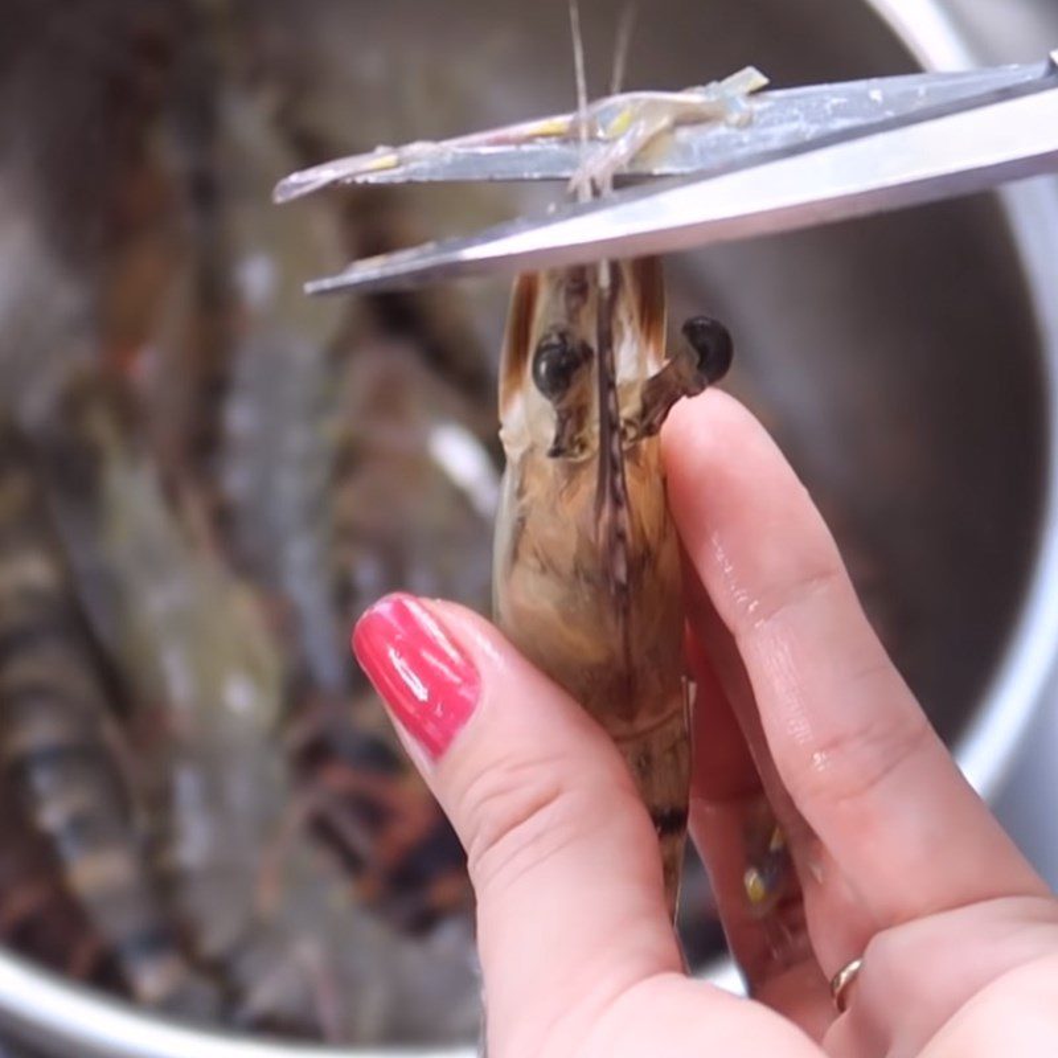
Compute the depth of the shrimp at x=233, y=769 in camera coordinates. Give it in inches. Format: JSON
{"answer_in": 12.9}
